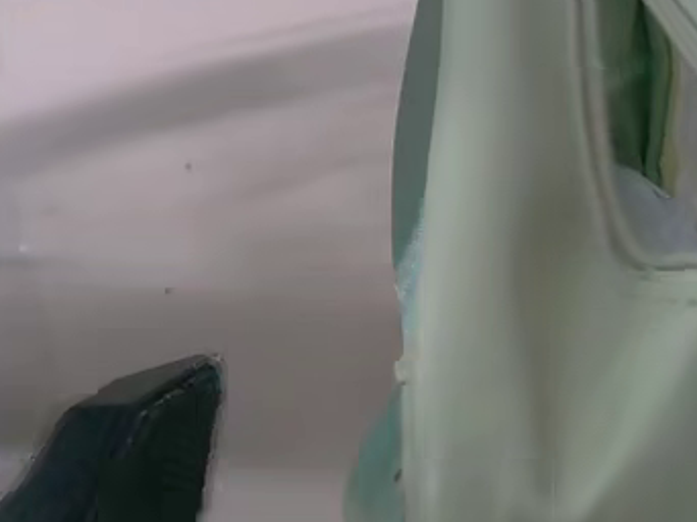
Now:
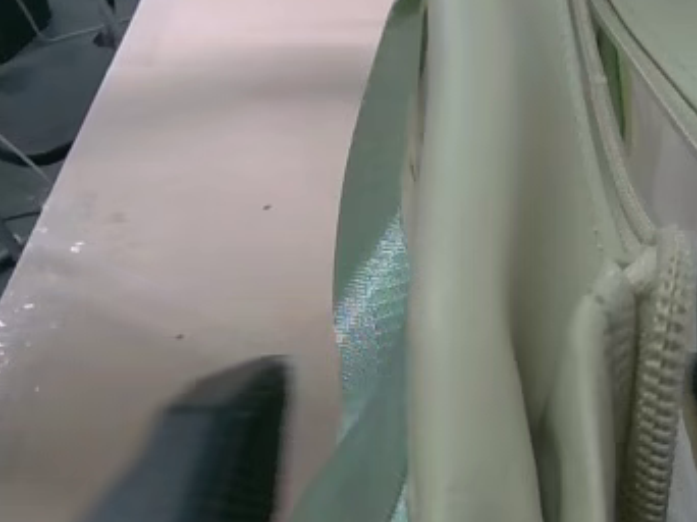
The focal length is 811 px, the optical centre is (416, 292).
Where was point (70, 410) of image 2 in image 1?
[95, 372]
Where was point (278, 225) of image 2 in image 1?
[205, 176]
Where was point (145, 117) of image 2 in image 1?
[25, 121]
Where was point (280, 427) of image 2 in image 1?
on the gripper
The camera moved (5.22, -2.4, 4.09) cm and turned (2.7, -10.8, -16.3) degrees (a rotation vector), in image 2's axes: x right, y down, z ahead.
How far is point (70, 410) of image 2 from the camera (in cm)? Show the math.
Match in image 1: (95, 372)
Lens distortion: small
Without the rotation = (95, 372) rotated by (-2.7, 10.8, 16.3) degrees = (245, 337)
Parallax in x = 245 - 70 = 175 px
Pixels from centre = 245 - 416 = -171 px
Depth = (focal length * move right - pixels from centre * move ahead) / parallax = (811 * 5.22 - (-171) * 4.09) / 175 = (4233.42 - (-699.39)) / 175 = 4932.81 / 175 = 28.2 cm
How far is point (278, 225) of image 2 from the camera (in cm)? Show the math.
Match in image 1: (205, 176)
Lens distortion: small
Without the rotation = (205, 176) rotated by (-2.7, 10.8, 16.3) degrees = (395, 185)
Parallax in x = 395 - 278 = 117 px
Pixels from centre = 395 - 416 = -21 px
Depth = (focal length * move right - pixels from centre * move ahead) / parallax = (811 * 5.22 - (-21) * 4.09) / 117 = (4233.42 - (-85.89)) / 117 = 4319.31 / 117 = 36.9 cm
